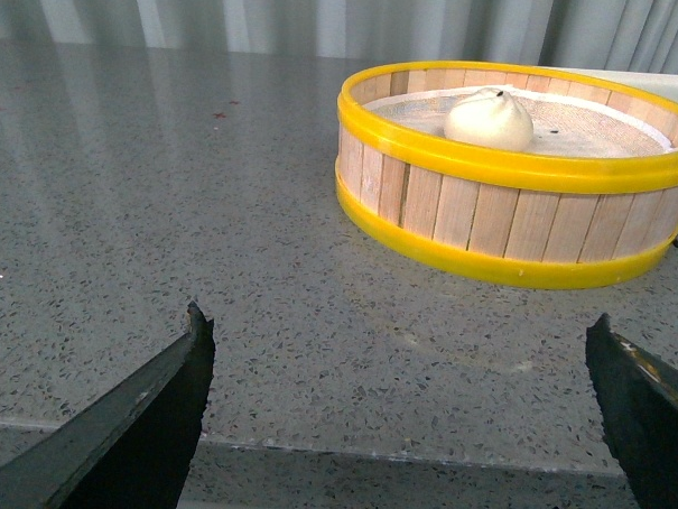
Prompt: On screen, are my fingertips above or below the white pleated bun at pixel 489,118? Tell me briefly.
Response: The fingertips appear below the white pleated bun at pixel 489,118 in the photo.

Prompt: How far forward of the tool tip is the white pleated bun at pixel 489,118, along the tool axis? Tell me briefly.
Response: I'd say 20.5cm.

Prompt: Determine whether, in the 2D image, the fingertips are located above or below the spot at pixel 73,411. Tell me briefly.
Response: The fingertips appear above the spot at pixel 73,411 in the 2D image.

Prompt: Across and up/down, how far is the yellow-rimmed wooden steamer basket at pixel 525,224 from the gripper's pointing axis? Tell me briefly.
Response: You'd move 6.9cm to the right and 2.4cm down.

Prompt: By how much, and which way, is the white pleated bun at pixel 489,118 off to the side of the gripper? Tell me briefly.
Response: 7.5cm to the right, roughly.

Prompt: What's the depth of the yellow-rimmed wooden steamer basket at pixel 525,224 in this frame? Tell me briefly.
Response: 20.5cm or so.

